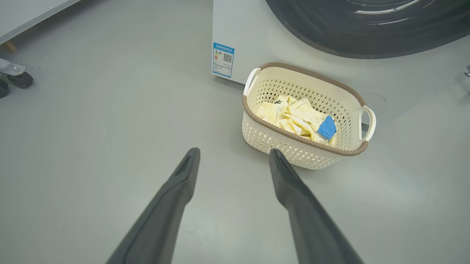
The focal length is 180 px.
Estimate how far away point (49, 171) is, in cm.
40.7
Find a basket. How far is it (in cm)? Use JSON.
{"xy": [276, 79], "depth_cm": 52.1}
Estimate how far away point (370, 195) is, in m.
0.464
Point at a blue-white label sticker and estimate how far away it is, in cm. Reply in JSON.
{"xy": [222, 55], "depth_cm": 54.1}
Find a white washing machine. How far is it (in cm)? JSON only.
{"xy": [389, 47], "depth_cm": 34.8}
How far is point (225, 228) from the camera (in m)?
0.385
